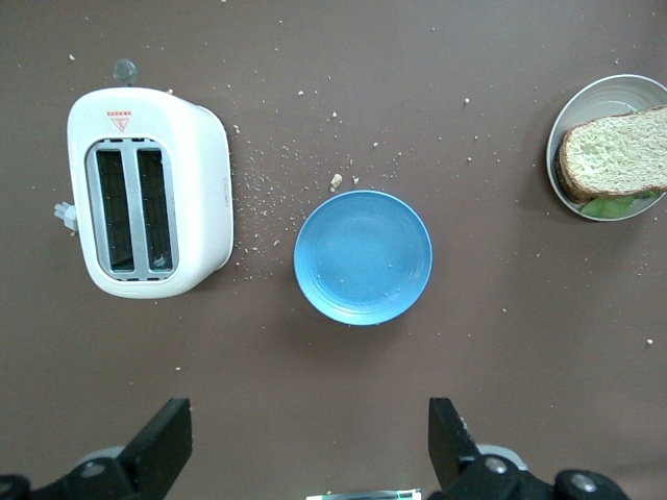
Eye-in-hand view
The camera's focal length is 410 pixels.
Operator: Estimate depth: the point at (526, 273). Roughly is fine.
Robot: About 61 cm from the camera.
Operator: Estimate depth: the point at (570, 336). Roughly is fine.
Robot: About 64 cm from the camera.
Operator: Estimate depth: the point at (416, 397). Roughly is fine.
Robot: About 65 cm from the camera.
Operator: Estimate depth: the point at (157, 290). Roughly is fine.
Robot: About 44 cm from the camera.
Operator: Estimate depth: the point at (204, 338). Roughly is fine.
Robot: About 62 cm from the camera.
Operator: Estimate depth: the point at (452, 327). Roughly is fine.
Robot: About 63 cm from the camera.
